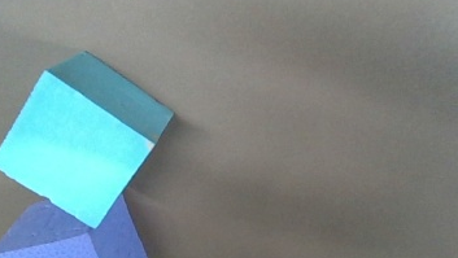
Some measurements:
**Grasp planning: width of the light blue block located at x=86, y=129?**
6.0 centimetres

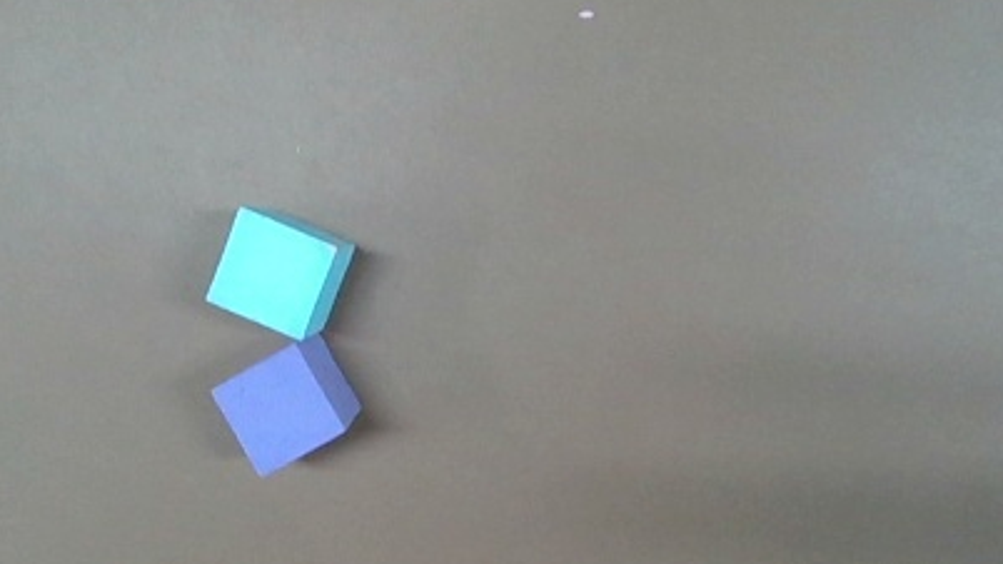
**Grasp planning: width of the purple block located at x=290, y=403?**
7.3 centimetres

